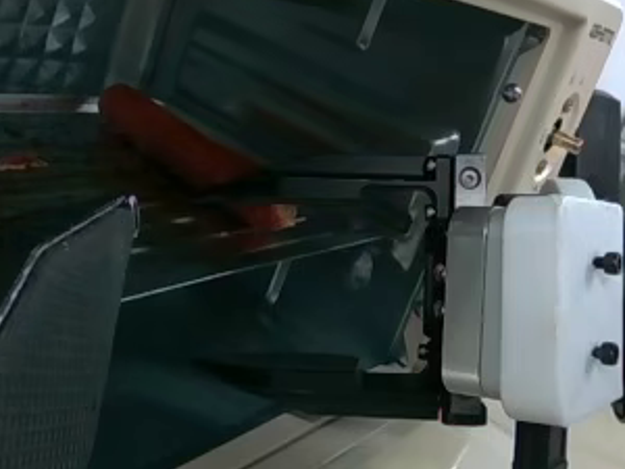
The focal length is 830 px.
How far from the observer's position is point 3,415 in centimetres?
6.7

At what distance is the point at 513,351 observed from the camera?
0.189m

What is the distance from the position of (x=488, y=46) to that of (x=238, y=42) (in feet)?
0.497

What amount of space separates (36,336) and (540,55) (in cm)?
25.5

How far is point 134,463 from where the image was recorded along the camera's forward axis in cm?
26.8

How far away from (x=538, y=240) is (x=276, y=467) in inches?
5.56

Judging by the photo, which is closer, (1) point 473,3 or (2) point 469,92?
(1) point 473,3

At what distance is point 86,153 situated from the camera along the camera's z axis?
372 mm

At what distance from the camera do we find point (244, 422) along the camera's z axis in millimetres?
302

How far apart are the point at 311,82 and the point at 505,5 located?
0.484ft

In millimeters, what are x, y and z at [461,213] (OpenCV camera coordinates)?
(40, -6, 215)

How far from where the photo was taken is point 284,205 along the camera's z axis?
12.53 inches

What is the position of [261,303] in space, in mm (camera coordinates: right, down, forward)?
(-25, 33, 409)

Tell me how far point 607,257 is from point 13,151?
0.856 ft

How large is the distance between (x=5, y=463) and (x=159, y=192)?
0.281 metres

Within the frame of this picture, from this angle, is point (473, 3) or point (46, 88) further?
point (46, 88)

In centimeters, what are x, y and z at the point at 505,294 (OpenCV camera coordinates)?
(4.5, 1.4, 19.0)

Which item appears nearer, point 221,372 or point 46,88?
point 221,372

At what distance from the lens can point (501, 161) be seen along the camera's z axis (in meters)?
0.308

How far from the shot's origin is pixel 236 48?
1.357ft

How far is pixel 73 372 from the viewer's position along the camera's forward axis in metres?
0.082
